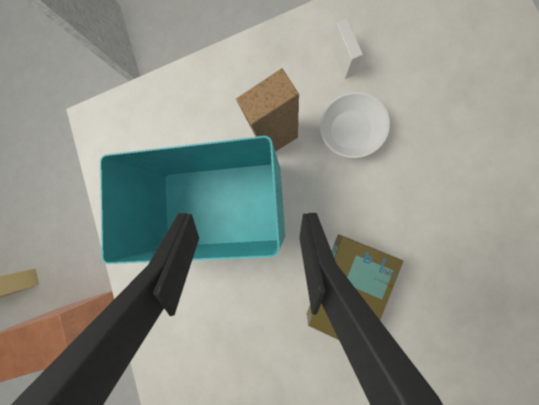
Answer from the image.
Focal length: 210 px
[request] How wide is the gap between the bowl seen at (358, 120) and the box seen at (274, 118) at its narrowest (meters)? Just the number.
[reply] 0.028
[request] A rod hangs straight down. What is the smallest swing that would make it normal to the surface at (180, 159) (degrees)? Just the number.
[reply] 90
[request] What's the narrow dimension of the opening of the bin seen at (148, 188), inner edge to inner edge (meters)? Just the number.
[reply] 0.106
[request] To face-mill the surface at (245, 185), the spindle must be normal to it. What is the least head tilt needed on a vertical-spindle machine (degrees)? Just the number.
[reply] 0
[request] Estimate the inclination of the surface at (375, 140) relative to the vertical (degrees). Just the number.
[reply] 41
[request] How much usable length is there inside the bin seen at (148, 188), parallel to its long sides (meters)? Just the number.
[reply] 0.173
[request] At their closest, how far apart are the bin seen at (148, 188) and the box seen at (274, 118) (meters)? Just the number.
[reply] 0.010
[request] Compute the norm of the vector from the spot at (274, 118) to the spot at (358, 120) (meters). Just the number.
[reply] 0.141
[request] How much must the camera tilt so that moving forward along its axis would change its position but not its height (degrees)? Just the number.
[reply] 82
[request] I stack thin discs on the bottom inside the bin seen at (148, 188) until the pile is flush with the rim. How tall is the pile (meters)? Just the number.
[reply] 0.105
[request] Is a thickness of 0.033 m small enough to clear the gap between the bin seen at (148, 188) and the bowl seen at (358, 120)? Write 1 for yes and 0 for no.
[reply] 1
